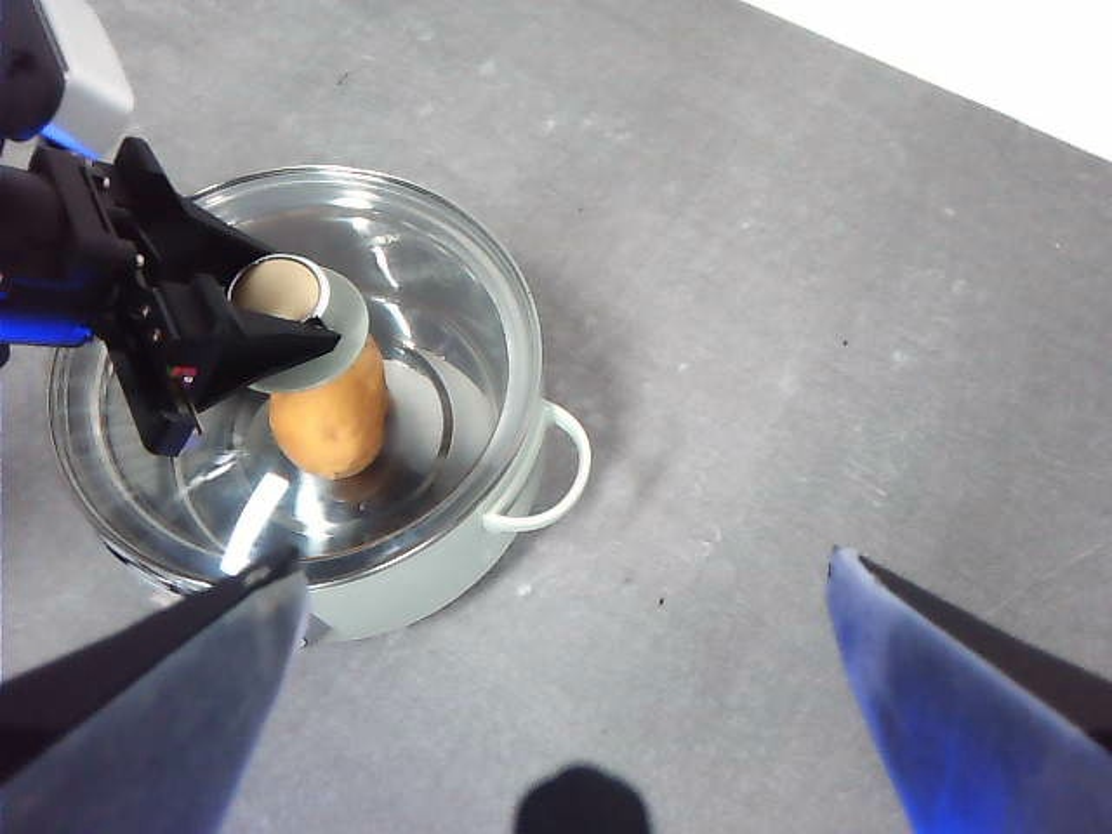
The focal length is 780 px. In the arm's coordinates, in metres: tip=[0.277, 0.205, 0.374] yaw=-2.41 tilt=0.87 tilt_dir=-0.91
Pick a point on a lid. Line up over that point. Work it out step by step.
Lid: at (198, 513)
Going straight down, the gripper lands at: (508, 755)
Offset right in the picture: about -0.182 m
Offset up in the picture: about 0.119 m
Picture right, in the arm's axes = (cos(yaw), sin(yaw)) = (cos(-2.41), sin(-2.41)) = (-0.744, -0.668)
Picture up, in the arm's axes = (-sin(yaw), cos(yaw)) = (0.668, -0.744)
Move = offset right * picture right + offset up * picture up = -0.182 * (-0.744, -0.668) + 0.119 * (0.668, -0.744) = (0.215, 0.033) m
Target = tip + move = (0.277, 0.205) + (0.215, 0.033) = (0.492, 0.238) m
Length of the move = sqrt(0.215^2 + 0.033^2) = 0.218 m
Already lined up (within 0.02 m)? 0.218 >= 0.02, so no
